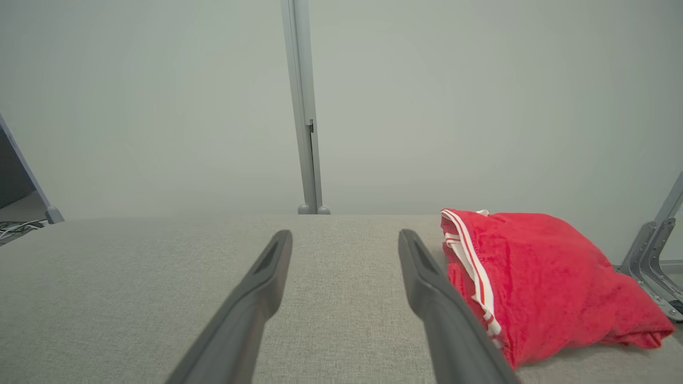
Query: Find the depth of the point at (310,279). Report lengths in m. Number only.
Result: 0.339
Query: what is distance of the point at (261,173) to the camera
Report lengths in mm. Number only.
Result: 822
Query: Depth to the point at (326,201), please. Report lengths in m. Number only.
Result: 0.827
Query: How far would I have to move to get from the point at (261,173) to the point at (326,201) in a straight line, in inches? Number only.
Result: 8.7
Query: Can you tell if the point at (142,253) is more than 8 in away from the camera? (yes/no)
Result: Yes.
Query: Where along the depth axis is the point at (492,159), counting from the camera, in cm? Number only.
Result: 70.5
